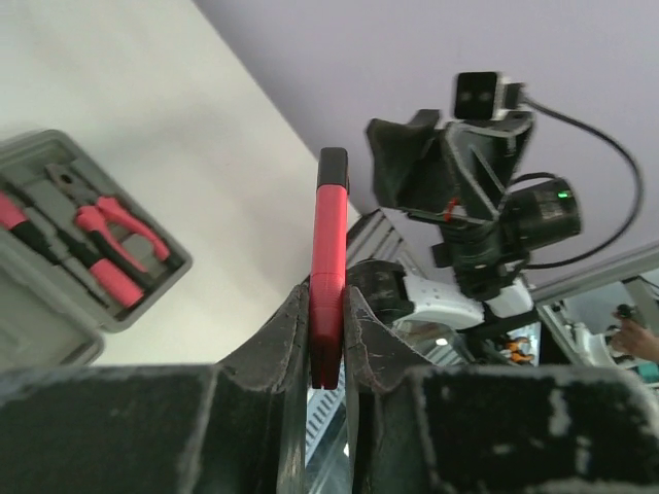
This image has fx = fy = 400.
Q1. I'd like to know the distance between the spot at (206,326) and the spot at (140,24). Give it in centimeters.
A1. 47.0 cm

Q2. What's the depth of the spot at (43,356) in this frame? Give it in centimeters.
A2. 34.1 cm

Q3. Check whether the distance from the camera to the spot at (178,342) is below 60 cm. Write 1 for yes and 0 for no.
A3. 1

